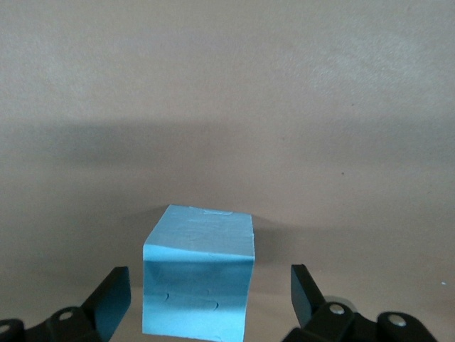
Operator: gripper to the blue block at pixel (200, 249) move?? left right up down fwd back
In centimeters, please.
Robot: left 0.5 centimetres, then up 2.1 centimetres, then back 1.6 centimetres
